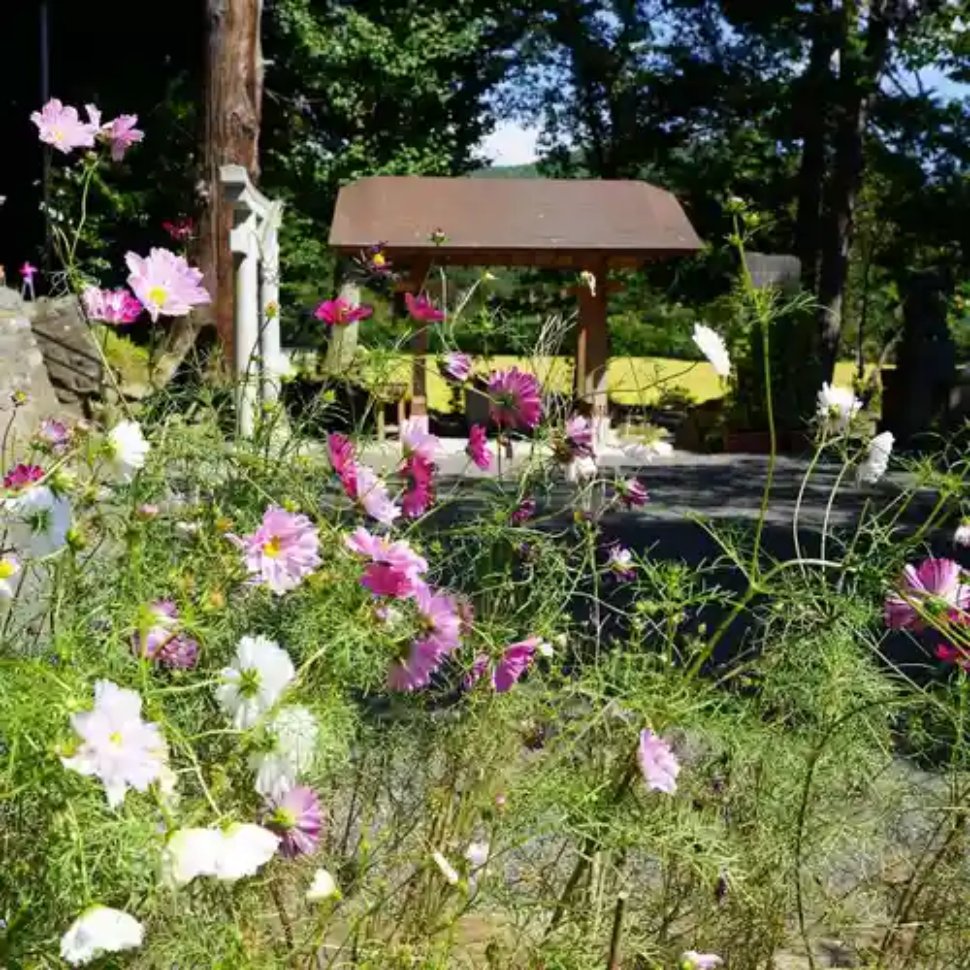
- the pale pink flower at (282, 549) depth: 1.6 m
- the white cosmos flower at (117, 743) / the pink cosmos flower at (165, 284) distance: 0.4 m
